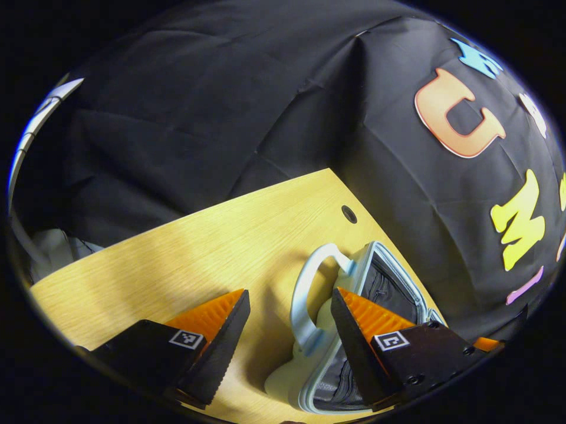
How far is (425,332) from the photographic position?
51mm

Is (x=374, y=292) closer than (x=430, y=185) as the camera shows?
Yes

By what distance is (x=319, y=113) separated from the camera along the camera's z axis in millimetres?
484

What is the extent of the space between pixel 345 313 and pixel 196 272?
0.113 metres

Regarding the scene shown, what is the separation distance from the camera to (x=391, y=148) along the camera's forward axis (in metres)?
0.428

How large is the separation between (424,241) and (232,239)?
0.553 m

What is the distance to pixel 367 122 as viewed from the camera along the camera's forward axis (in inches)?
17.15

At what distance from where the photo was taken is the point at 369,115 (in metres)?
0.423

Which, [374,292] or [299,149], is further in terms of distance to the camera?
[299,149]

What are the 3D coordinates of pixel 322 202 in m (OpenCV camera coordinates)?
(0.076, -0.021, 0.354)

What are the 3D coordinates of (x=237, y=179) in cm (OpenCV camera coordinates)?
(-15.5, -12.4, 62.4)

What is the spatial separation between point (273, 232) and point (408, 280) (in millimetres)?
230

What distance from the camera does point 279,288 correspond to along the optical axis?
0.170m

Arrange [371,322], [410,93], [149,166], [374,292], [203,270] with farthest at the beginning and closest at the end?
1. [149,166]
2. [410,93]
3. [374,292]
4. [203,270]
5. [371,322]

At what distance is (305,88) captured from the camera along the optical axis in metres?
0.436

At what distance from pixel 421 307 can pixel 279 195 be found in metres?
0.336

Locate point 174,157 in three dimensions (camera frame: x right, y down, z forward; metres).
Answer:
(-0.347, -0.197, 0.509)

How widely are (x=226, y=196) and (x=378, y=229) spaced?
1.709ft

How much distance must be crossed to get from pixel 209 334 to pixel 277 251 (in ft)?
0.447

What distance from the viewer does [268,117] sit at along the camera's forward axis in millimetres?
488

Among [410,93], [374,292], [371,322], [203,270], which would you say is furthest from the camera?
[410,93]

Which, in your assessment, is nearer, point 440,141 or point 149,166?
point 440,141

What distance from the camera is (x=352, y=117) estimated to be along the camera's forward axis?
0.450 m
